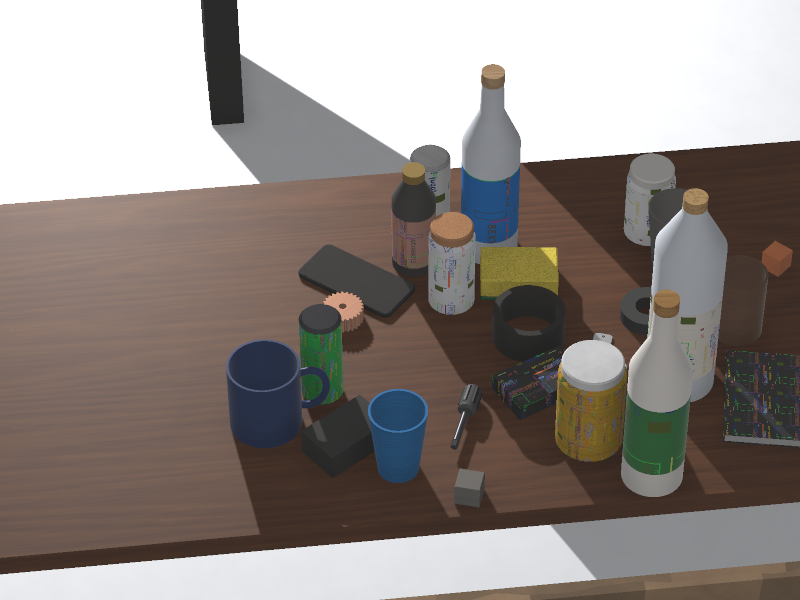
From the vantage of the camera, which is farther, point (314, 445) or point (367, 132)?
point (367, 132)

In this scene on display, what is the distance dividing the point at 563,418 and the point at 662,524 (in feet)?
2.839

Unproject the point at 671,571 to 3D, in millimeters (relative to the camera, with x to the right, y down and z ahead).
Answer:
(406, 406, 4145)

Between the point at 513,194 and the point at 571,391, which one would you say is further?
the point at 513,194

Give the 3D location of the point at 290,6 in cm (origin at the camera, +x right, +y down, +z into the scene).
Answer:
(-20.3, -54.3, 512.6)

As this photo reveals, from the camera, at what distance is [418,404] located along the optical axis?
11.069ft

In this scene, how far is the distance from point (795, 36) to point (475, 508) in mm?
1940

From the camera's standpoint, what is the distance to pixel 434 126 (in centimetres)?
488.0

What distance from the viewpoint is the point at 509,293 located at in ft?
11.728

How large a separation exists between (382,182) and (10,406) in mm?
630

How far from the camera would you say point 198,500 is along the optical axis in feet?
11.108

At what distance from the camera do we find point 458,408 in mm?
3475

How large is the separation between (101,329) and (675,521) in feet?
3.472

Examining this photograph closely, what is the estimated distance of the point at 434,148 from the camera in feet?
11.971

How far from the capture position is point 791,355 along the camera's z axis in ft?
11.614

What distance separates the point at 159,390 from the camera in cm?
352.0

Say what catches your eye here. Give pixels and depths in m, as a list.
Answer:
- mug (268, 393): 3.380 m
- bottle (491, 167): 3.562 m
